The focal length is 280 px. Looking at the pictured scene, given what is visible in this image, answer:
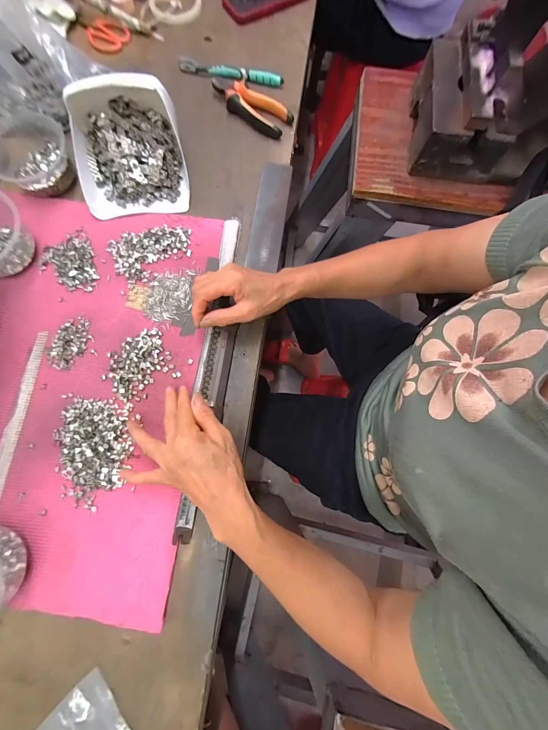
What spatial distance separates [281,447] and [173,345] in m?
0.294

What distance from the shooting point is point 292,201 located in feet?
4.101

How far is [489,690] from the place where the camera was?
0.186 meters

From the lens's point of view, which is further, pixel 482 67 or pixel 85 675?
pixel 482 67

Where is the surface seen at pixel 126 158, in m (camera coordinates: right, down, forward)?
(-0.213, -0.299, 0.390)

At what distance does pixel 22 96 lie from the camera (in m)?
0.398

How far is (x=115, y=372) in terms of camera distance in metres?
0.364

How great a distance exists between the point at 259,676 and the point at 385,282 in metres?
1.012

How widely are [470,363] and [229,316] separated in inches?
10.00

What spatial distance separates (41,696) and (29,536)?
0.159 m

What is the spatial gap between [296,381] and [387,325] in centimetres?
56.5

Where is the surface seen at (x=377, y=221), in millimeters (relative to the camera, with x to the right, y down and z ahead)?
(207, -290, 561)

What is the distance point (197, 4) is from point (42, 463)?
83.5 centimetres

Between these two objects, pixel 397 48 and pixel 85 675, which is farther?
pixel 397 48

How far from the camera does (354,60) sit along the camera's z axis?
37.32 inches

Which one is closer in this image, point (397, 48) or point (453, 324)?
point (453, 324)

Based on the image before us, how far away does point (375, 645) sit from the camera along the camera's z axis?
0.270 m

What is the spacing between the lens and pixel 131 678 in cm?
31.2

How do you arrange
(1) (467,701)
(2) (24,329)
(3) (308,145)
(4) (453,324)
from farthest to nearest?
(3) (308,145) > (2) (24,329) > (4) (453,324) > (1) (467,701)

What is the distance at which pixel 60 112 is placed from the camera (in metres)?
0.432

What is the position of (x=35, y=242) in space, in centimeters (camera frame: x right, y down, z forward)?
(-34.2, -17.6, 38.9)

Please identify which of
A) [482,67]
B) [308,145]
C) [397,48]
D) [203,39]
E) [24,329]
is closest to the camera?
[24,329]

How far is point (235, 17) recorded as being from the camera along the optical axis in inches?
20.40
